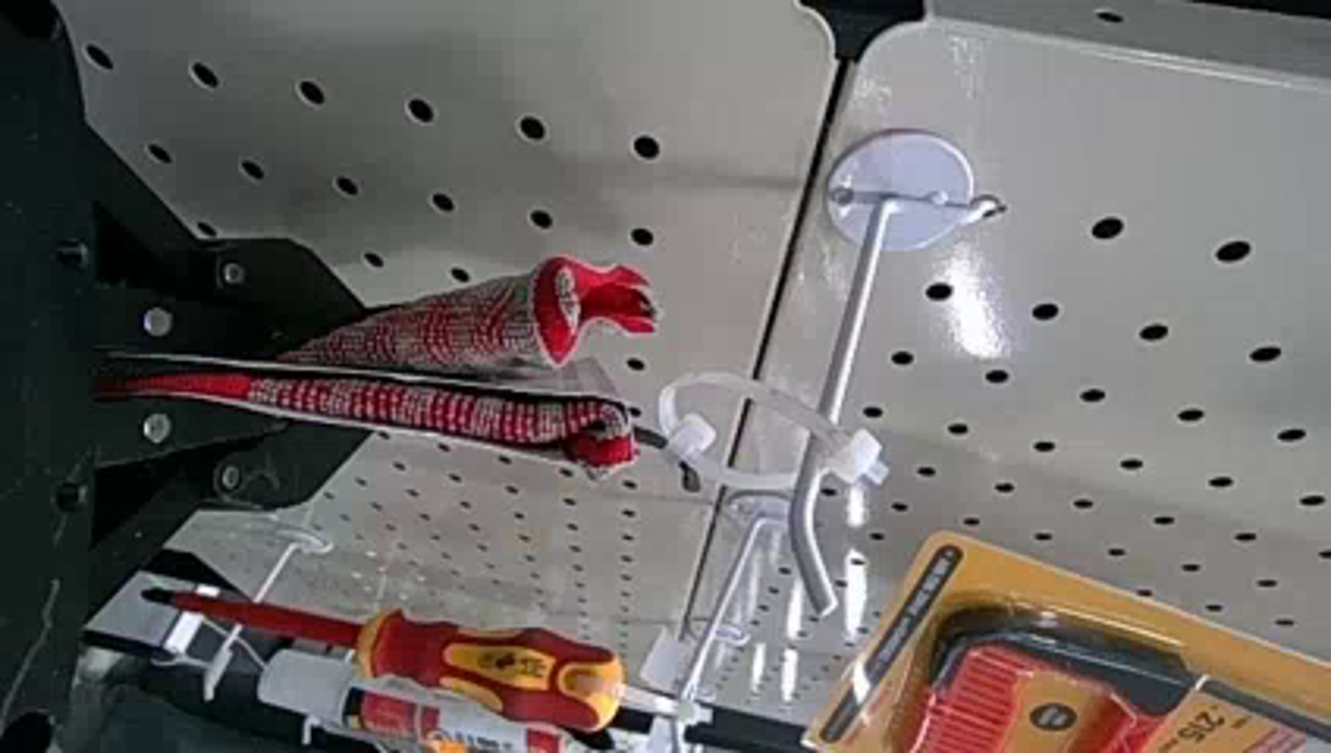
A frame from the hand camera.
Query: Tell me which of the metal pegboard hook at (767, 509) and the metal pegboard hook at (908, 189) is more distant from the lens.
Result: The metal pegboard hook at (767, 509).
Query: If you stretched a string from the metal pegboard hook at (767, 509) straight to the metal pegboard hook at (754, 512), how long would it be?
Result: 0.007 m.
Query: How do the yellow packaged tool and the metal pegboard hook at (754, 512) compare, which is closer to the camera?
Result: The yellow packaged tool.
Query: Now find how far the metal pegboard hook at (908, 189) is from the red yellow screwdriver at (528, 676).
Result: 0.200 m.
